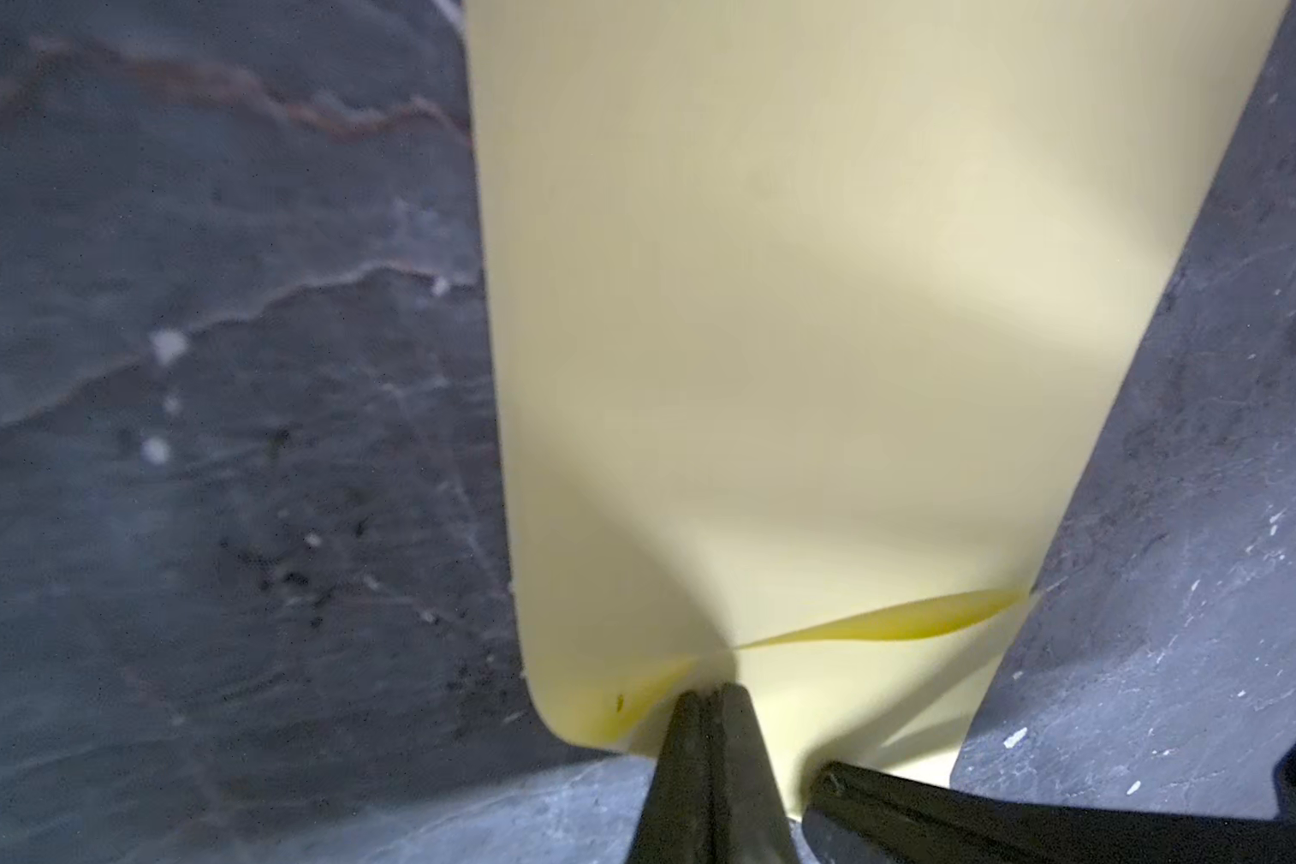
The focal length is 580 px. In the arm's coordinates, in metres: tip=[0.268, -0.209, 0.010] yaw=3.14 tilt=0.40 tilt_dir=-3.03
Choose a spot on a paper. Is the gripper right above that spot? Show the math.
Paper: pixel (853, 145)
Going straight down, the gripper lands at: (699, 715)
Offset right in the picture ≈ 0.017 m
Offset up in the picture ≈ 0.083 m
Picture right, in the arm's axes = (cos(yaw), sin(yaw)) = (cos(3.14), sin(3.14)) = (-1.000, 0.002)
Picture up, in the arm's axes = (-sin(yaw), cos(yaw)) = (-0.002, -1.000)
Move = offset right * picture right + offset up * picture up = 0.017 * (-1.000, 0.002) + 0.083 * (-0.002, -1.000) = (-0.017, -0.083) m
Goal = tip + move = (0.268, -0.209) + (-0.017, -0.083) = (0.251, -0.292) m
Length of the move = sqrt((-0.017)^2 + (-0.083)^2) = 0.085 m
Lined up (within 0.02 m)? 0.085 >= 0.02, so no
